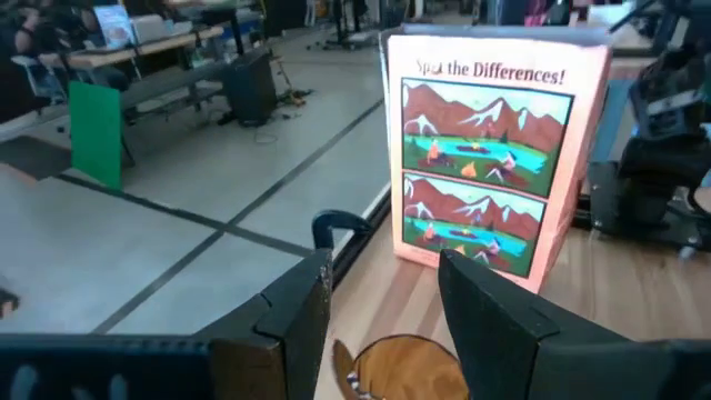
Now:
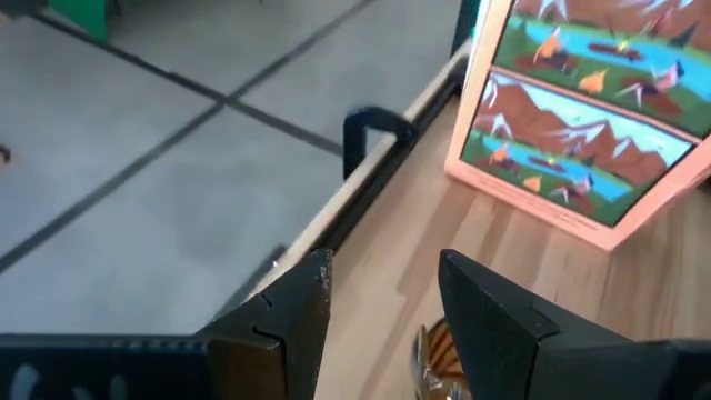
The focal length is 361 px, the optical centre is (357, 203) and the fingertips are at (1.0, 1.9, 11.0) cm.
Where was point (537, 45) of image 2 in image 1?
[426, 151]
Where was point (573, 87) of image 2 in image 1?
[459, 175]
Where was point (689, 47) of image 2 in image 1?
[510, 142]
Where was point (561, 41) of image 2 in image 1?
[439, 147]
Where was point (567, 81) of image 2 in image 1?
[453, 172]
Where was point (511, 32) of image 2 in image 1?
[408, 145]
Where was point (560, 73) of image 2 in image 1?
[447, 168]
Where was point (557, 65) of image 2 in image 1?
[443, 162]
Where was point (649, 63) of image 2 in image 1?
[495, 154]
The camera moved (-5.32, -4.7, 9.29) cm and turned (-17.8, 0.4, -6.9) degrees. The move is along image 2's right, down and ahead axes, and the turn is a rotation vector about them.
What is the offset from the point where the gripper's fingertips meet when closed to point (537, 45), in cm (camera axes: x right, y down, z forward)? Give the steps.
Same point in image 1: (426, 151)
Lens distortion: small
Without the rotation = (426, 151) rotated by (17.8, -0.4, 6.9) degrees = (443, 37)
Disparity in x = 443 − 537 = -94 px
Pixels from centre = 443 − 357 = 86 px
Depth = (focal length × move right − pixels from centre × move ahead) / disparity = (361 × (-5.32) − 86 × 9.29) / (-94) = (-1920.52 − 798.94) / (-94) = -2719.46 / (-94) = 28.9 cm
Right of the camera ≈ 14.5 cm
Down from the camera ≈ -12.8 cm
Offset = (right, down, depth) − fingertips = (14.5, -12.8, 28.9) − (1.0, 1.9, 11.0) = (13.5, -14.7, 17.9) cm
Between the fingers? no
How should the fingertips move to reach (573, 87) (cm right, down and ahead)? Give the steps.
Same point in image 1: (459, 175)
Lens distortion: small
Without the rotation = (459, 175) rotated by (17.8, -0.4, 6.9) degrees = (473, 70)
Disparity in x = 473 − 573 = -100 px
Pixels from centre = 473 − 357 = 116 px
Depth = (focal length × move right − pixels from centre × move ahead) / disparity = (361 × (-5.32) − 116 × 9.29) / (-100) = (-1920.52 − 1077.64) / (-100) = -2998.16 / (-100) = 30.0 cm
Right of the camera ≈ 18.2 cm
Down from the camera ≈ -9.8 cm
Offset = (right, down, depth) − fingertips = (18.2, -9.8, 30.0) − (1.0, 1.9, 11.0) = (17.2, -11.7, 19.0) cm
Between the fingers? no
